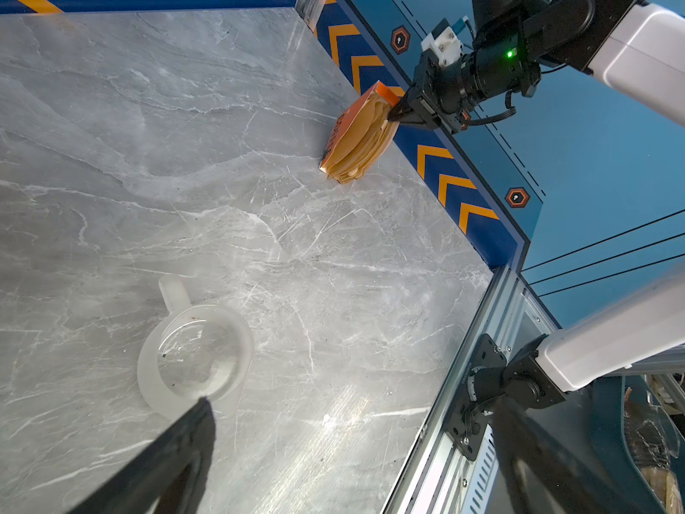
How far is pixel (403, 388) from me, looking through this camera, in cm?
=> Depth: 42.5 centimetres.
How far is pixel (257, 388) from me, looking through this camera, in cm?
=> Depth: 33.5 centimetres.
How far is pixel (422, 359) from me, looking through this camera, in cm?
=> Depth: 46.1 centimetres.
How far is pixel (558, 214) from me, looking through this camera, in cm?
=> Depth: 55.7 centimetres.
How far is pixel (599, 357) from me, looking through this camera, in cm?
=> Depth: 31.9 centimetres.
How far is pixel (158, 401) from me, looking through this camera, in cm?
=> Depth: 29.1 centimetres.
